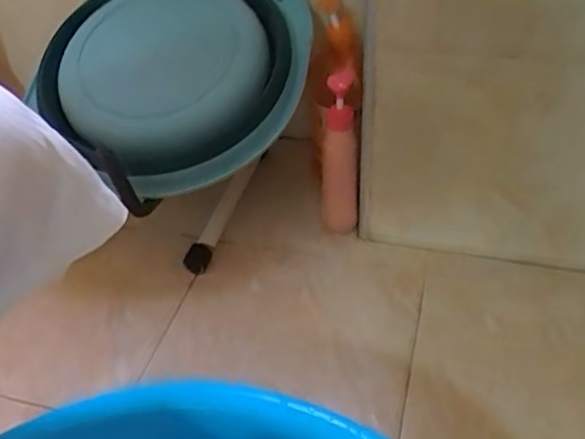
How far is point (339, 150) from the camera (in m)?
0.768
